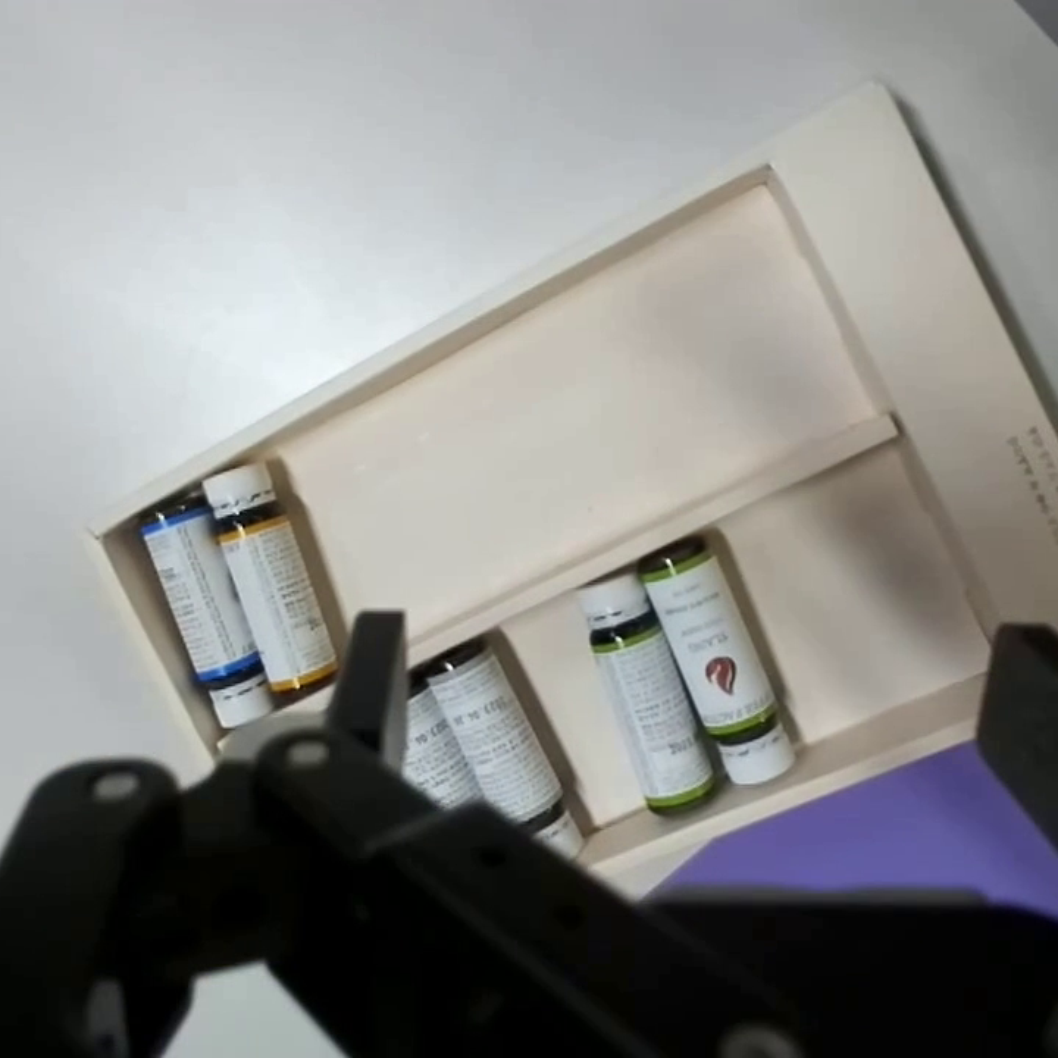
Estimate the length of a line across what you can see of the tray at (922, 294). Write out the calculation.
Physical size ≈ 18.4 cm
Opposite edges: (472, 304), (728, 830)
Size in pixels = √((728 − 472)² + (830 − 304)²) = 585 px
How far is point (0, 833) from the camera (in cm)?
41.4
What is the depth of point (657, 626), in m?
0.341
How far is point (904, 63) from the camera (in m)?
0.319
